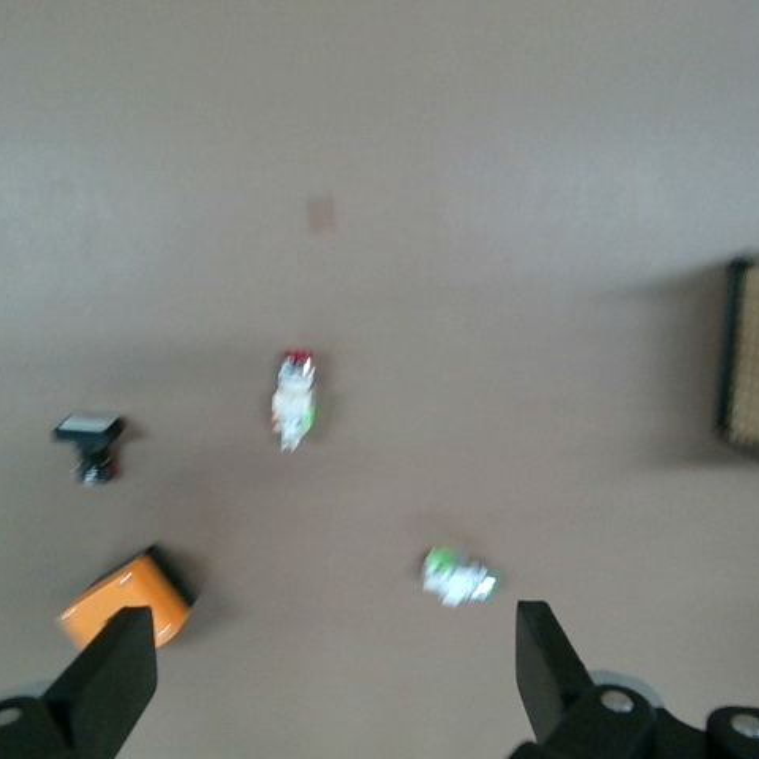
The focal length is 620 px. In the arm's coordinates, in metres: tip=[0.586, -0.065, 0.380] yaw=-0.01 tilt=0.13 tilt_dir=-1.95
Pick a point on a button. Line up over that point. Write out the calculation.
Button: pixel (294, 396)
Spot straight below the gripper: (386, 366)
Gap right in the image ~ -0.077 m
Gap up in the image ~ -0.018 m
Image right, in the arm's axes = (cos(yaw), sin(yaw)) = (cos(-0.01), sin(-0.01)) = (1.000, -0.010)
Image up, in the arm's axes = (-sin(yaw), cos(yaw)) = (0.010, 1.000)
Move = gap right * image right + gap up * image up = -0.077 * (1.000, -0.010) + (-0.018) * (0.010, 1.000) = (-0.077, -0.017) m
Goal = tip + move = (0.586, -0.065) + (-0.077, -0.017) = (0.509, -0.082) m
Length of the move = sqrt((-0.077)**2 + (-0.017)**2) = 0.079 m
Lined up to begin with (within 0.02 m)? 0.079 >= 0.02, so no
